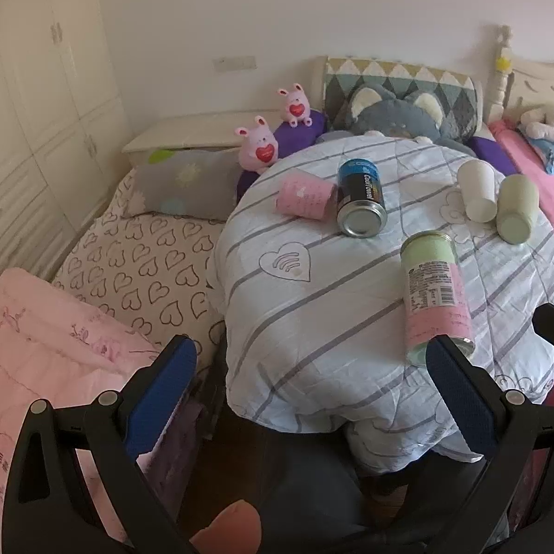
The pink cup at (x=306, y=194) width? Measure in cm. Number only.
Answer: 6.7
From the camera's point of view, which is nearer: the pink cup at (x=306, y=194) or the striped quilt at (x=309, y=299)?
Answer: striped quilt
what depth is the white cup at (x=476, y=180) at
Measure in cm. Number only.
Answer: 37.5
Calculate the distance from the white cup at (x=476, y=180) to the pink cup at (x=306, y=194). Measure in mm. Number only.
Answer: 264
